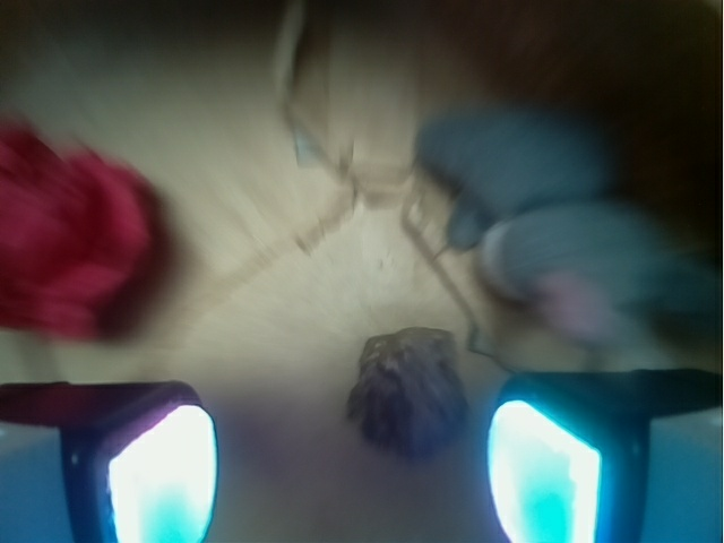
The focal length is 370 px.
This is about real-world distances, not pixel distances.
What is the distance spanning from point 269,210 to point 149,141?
0.133 ft

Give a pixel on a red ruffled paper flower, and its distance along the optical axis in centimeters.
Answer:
(69,265), 8.4 centimeters

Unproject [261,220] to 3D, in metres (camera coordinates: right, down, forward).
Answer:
(-0.024, -0.017, 0.108)

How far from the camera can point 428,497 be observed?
0.335 ft

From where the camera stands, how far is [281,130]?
4.31 inches

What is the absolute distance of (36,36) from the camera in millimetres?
97

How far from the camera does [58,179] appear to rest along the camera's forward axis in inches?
3.27

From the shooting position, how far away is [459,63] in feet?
0.358

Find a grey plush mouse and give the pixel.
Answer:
(543, 226)

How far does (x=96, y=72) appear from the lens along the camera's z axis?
4.05 inches

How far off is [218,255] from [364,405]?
0.059 m

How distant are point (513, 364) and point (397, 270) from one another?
0.044 m

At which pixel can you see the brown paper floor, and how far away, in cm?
(284, 316), 10.6 cm

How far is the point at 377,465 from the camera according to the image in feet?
0.335

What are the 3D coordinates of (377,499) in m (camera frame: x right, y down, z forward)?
(0.009, 0.062, 0.101)

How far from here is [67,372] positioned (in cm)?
10.0

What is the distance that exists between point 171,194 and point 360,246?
2.24 inches

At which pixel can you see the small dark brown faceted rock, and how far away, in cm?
(407,391), 10.4 cm
